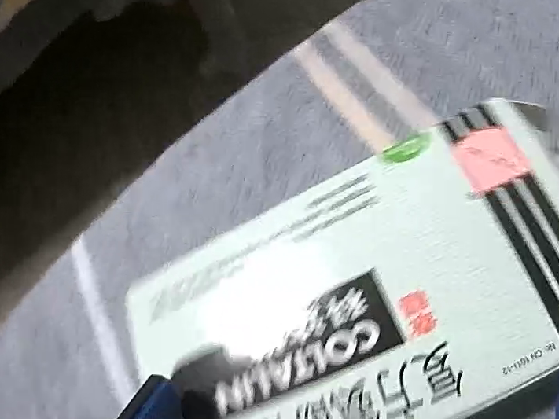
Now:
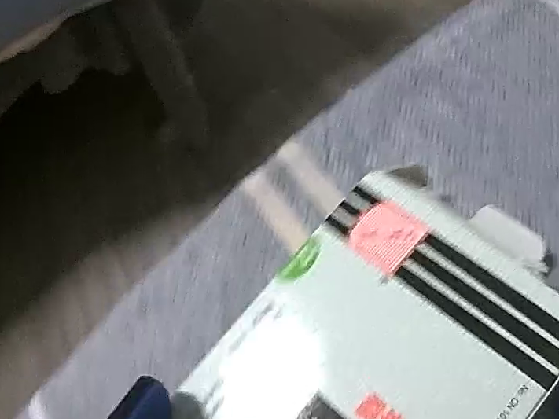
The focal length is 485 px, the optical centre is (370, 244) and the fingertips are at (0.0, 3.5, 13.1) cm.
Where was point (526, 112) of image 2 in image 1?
[533, 2]
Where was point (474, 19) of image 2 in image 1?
out of view
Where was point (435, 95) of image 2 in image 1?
out of view
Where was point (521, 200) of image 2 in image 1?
[526, 64]
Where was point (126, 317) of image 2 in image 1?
[173, 160]
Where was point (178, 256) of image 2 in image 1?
[228, 108]
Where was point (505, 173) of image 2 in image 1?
[513, 43]
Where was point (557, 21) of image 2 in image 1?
out of view
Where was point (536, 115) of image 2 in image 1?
[542, 4]
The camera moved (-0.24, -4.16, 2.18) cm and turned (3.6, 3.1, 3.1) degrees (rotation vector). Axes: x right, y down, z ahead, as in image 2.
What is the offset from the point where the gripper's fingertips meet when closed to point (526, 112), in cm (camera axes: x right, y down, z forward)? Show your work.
Same point in image 1: (533, 2)
Lens distortion: too large to triangulate
Depth: about 14.7 cm
Right of the camera: about 5.0 cm
Down from the camera: about -4.2 cm
From the fingertips = (right, down, depth) - fingertips = (5.0, -4.2, 14.7) - (0.0, 3.5, 13.1) = (5.0, -7.7, 1.6) cm
Is that point where the fingertips would close? no
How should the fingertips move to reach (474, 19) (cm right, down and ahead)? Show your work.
Same point in image 1: out of view, so can't triangulate
Depth: about 16.7 cm
Right of the camera: about 3.9 cm
Down from the camera: about -8.5 cm
From the fingertips = (right, down, depth) - fingertips = (3.9, -8.5, 16.7) - (0.0, 3.5, 13.1) = (3.9, -12.0, 3.6) cm
Is that point where the fingertips would close? no
